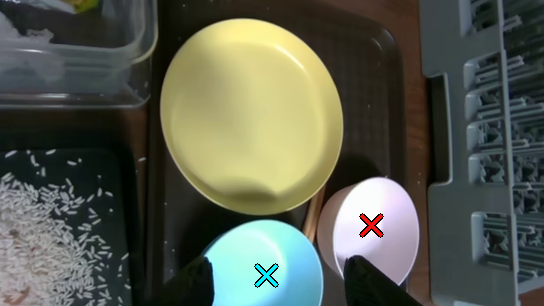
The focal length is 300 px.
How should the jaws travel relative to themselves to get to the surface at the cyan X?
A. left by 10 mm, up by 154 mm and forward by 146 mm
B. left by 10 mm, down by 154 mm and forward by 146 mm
B
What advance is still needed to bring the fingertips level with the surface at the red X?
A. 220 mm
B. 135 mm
A
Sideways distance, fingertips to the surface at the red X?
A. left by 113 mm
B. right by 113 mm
B
